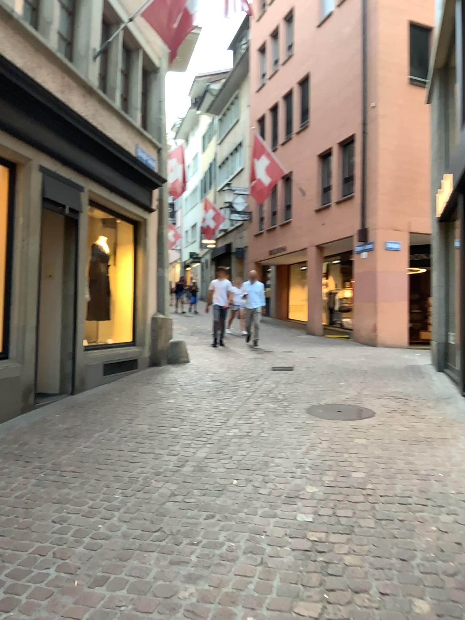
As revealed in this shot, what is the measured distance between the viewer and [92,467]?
372 centimetres

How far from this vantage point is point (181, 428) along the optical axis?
4.77 meters

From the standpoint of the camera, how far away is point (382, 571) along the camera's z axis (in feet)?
7.71

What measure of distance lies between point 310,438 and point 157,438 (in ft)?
4.31

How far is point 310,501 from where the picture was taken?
3131 mm

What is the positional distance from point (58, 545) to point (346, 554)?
1.44m

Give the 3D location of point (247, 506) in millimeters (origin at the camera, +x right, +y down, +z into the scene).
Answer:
(92, 1210, 3082)

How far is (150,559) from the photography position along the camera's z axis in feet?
8.14

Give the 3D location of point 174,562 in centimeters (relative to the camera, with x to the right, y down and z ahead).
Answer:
(-27, 123, 246)

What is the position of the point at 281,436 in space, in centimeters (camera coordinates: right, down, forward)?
(43, 116, 451)

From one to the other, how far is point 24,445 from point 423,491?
303 cm

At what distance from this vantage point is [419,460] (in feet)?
12.4

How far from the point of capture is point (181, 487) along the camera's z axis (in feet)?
11.1

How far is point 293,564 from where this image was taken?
7.95ft

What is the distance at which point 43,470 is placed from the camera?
365cm
